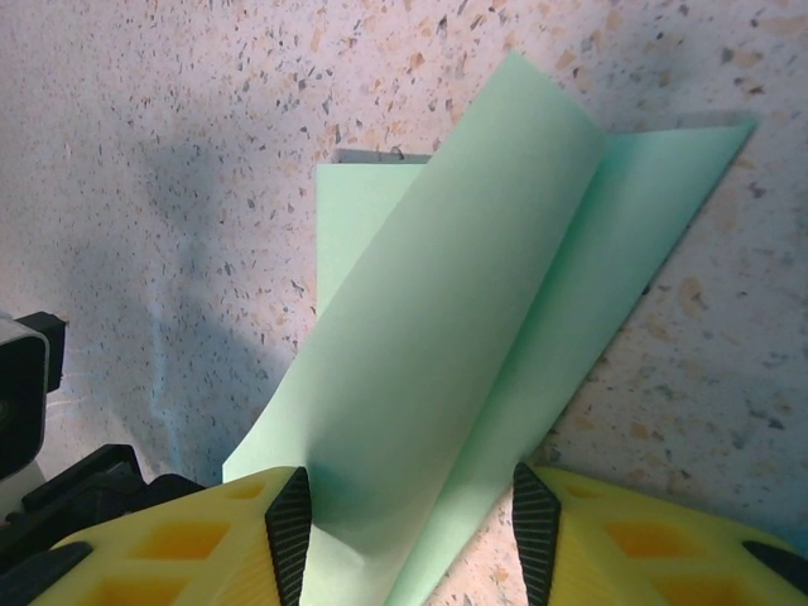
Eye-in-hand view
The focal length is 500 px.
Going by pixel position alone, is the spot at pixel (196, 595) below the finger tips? Yes
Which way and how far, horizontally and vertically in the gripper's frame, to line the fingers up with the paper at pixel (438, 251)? Right 0.4 cm and up 4.3 cm
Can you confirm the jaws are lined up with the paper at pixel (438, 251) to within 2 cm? No
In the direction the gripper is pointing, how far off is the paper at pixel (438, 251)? 1.4 cm
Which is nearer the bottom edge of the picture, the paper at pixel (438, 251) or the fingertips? The fingertips
